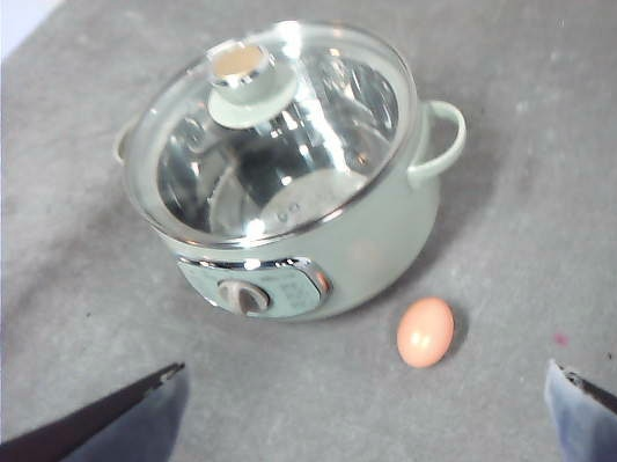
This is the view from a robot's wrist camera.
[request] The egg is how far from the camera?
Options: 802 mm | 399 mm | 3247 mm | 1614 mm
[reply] 399 mm
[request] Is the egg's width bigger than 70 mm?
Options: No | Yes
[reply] No
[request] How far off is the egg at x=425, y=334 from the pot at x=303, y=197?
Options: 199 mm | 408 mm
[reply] 199 mm
